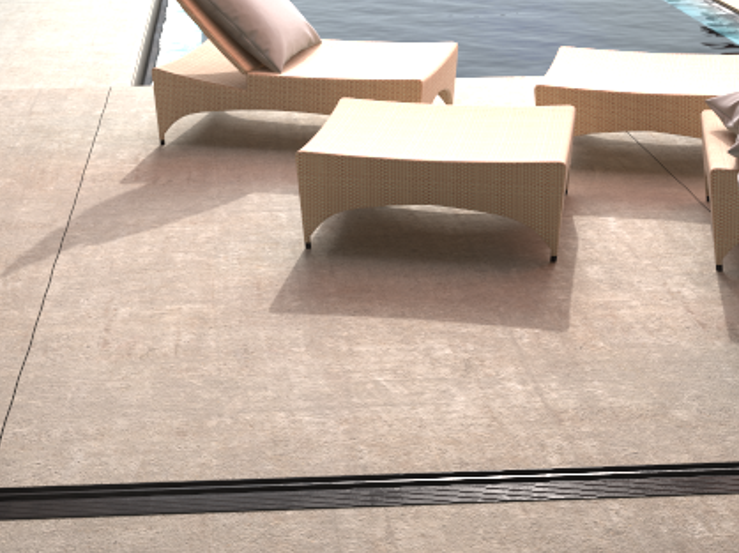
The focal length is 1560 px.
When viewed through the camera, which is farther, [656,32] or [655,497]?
[656,32]

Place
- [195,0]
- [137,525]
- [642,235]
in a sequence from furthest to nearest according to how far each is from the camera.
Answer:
[195,0] > [642,235] > [137,525]

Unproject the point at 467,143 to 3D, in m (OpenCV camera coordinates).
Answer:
(0.29, -0.40, 4.70)

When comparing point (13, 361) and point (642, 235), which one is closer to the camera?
point (13, 361)

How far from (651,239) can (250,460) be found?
181 centimetres

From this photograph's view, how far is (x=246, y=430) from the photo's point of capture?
11.4 feet

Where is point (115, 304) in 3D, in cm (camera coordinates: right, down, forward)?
(-67, 7, 420)

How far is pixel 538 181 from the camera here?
4440 mm

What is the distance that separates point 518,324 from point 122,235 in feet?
4.37

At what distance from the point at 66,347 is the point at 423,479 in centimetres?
113

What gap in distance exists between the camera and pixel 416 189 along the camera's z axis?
451 cm

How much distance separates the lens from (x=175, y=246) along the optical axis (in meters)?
4.66

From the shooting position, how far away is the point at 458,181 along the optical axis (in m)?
4.48

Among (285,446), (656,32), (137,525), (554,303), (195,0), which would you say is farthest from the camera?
(656,32)

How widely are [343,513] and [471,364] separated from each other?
821 mm

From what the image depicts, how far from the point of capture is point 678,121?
17.3 feet

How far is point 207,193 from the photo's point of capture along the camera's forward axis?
5172 mm

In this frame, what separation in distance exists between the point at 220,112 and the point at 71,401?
9.16 feet

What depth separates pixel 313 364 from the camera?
3822mm

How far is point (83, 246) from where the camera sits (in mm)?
4657

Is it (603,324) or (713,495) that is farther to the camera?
(603,324)

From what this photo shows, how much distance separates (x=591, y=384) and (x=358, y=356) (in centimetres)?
56

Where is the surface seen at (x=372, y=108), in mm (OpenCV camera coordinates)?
(10, -543, 5080)
